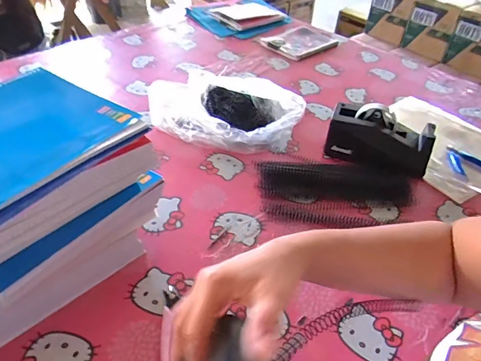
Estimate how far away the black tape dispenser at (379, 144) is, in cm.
80.1
